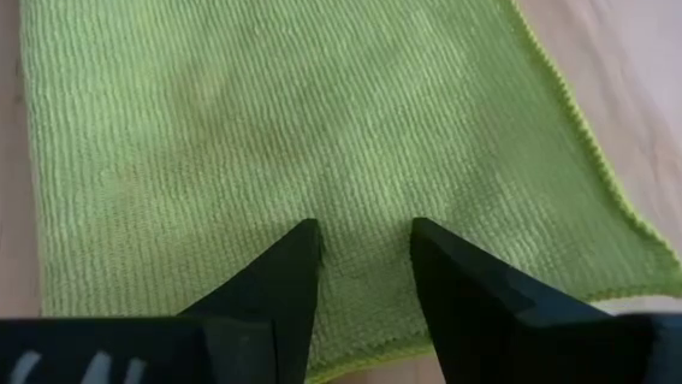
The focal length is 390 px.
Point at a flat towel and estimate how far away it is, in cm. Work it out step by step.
Pixel: (289, 107)
Endpoints: (35, 167), (606, 167)
Apparent size = 606 - 35 = 571 px
Real size ~ 16.7 cm
Depth = focal length * real size / apparent size = 390 * 16.7 / 571 = 11.4 cm
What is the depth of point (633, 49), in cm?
13.2
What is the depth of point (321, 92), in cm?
12.1
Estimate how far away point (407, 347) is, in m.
0.100
